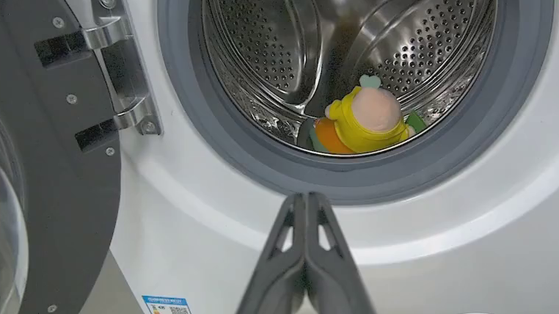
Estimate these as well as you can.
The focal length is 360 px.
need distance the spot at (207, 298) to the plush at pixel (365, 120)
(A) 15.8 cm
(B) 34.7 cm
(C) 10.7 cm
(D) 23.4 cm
(B) 34.7 cm
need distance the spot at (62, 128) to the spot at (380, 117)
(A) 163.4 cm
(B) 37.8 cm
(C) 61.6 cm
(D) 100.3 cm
(B) 37.8 cm
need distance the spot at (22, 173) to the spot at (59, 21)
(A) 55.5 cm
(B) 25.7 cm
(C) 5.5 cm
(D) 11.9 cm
(D) 11.9 cm
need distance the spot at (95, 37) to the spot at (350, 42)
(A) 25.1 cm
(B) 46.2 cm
(B) 46.2 cm
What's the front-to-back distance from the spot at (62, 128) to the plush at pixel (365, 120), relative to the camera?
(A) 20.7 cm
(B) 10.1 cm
(A) 20.7 cm
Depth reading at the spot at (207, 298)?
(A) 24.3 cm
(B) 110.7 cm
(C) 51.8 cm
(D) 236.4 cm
(C) 51.8 cm
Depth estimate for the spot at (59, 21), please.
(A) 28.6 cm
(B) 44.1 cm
(A) 28.6 cm
